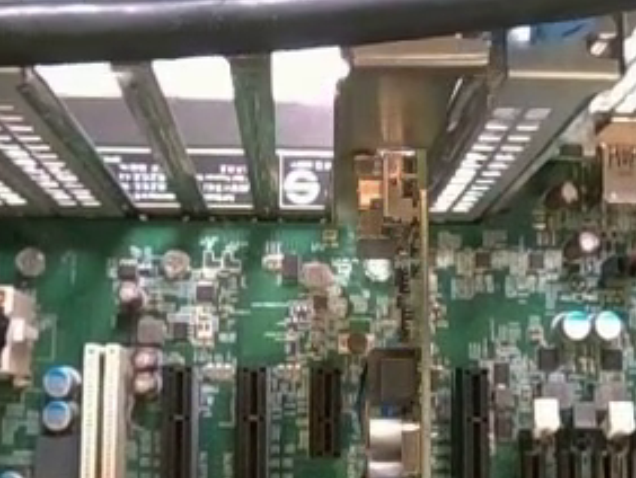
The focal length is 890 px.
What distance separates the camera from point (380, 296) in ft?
0.846

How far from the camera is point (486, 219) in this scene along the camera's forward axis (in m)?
0.262

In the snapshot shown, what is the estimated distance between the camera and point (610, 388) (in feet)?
0.824

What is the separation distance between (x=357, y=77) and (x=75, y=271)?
0.128 m

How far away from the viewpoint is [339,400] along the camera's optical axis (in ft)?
0.805

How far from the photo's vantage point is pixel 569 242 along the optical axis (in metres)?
0.258

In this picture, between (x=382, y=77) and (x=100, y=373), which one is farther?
(x=100, y=373)

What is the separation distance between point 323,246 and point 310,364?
3.4 centimetres

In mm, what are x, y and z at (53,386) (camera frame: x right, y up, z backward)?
(-73, -41, -242)

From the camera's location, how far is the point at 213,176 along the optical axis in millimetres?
224

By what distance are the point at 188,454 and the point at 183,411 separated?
1.2 cm

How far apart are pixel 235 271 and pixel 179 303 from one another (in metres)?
0.019

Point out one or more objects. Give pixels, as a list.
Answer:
- gpu [386,197]

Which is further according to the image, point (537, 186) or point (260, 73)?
point (537, 186)

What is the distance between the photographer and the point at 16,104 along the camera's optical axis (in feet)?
0.552

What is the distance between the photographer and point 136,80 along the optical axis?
0.524ft

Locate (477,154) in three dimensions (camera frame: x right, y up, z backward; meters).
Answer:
(0.035, 0.018, -0.198)

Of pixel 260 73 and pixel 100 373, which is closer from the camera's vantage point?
pixel 260 73
